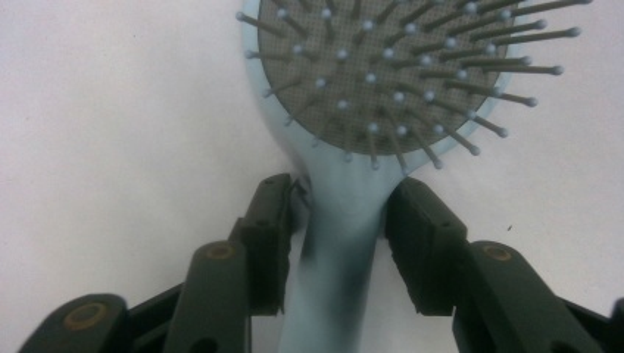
(1) Tell which is farther away: the light-blue hairbrush at x=368, y=96 or pixel x=237, y=316.
Solution: The more distant is the light-blue hairbrush at x=368, y=96.
(2) How much farther into the scene does pixel x=169, y=214 lie than pixel x=455, y=94? No need to be exact.
Solution: Pixel x=169, y=214 sits 41 mm further back.
(3) depth of pixel x=24, y=269
No need to be exact.
Solution: It's roughly 119 mm from the lens.
(4) distance camera pixel x=430, y=140
No need to be exact.
Solution: 75 mm or so.
(5) Give the 3D distance separating pixel x=49, y=52 and the light-blue hairbrush at x=368, y=96. No need to be exact.
Solution: Around 102 mm.
(6) Camera-to-pixel x=152, y=293 range? No need to be exact.
Solution: That's 121 mm.
(7) Is pixel x=49, y=52 nearer than 60 mm to the camera or not? Yes or no?
Solution: No.
(8) How far are pixel x=455, y=94 and pixel x=430, y=140 from each other? No need to be exact.
Solution: About 11 mm apart.
